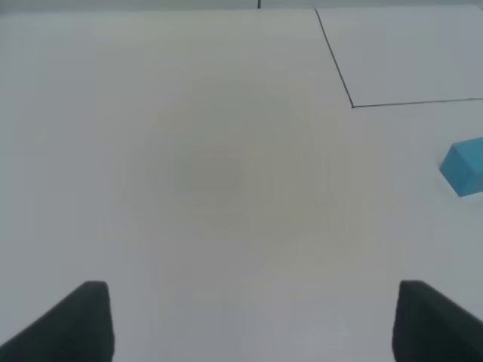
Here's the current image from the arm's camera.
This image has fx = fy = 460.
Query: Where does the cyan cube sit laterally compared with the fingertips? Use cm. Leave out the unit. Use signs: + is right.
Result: +20.9
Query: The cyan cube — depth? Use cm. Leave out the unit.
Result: 44.8
